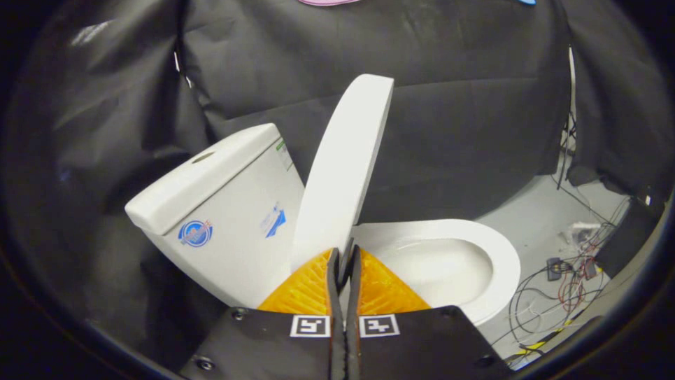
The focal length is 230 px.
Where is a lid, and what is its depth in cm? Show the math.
Position in the image: (353, 134)
Edges: (312, 165), (368, 182)
Apparent span = sqrt((368 - 312)^2 + (182 - 165)^2) = 59 px
Physical span: about 3.3 cm
Distance from the camera = focal length * physical span / apparent span = 230 * 3.3 / 59 = 12.9 cm
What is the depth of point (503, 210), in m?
0.755
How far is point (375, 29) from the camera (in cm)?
47.8
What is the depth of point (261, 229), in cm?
29.5
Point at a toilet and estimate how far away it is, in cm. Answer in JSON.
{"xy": [229, 214], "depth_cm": 24.8}
